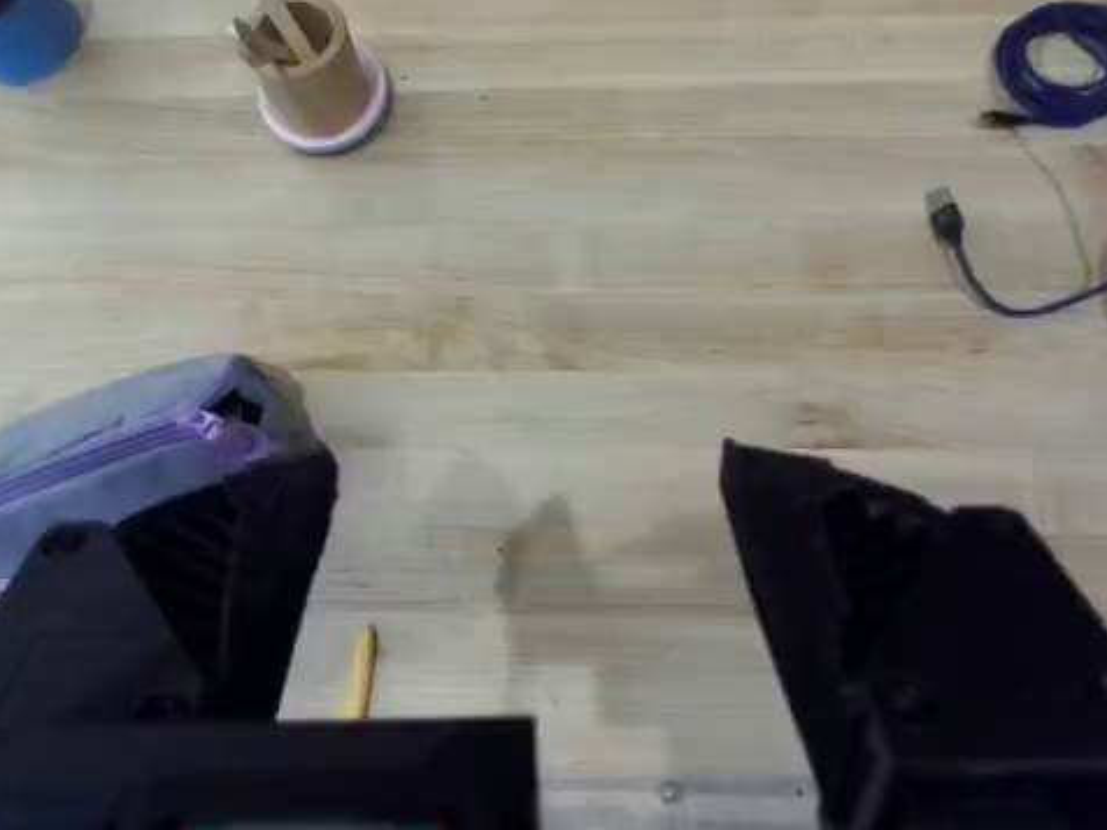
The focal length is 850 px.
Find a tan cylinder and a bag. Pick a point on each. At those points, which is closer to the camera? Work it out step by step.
Tan cylinder: pixel (317, 89), depth ≈ 48.2 cm
Bag: pixel (152, 435), depth ≈ 40.3 cm
Depths: 40.3 < 48.2
Closer to the camera: bag
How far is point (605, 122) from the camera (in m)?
0.527
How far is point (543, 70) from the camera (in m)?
0.538
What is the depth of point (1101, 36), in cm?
50.6
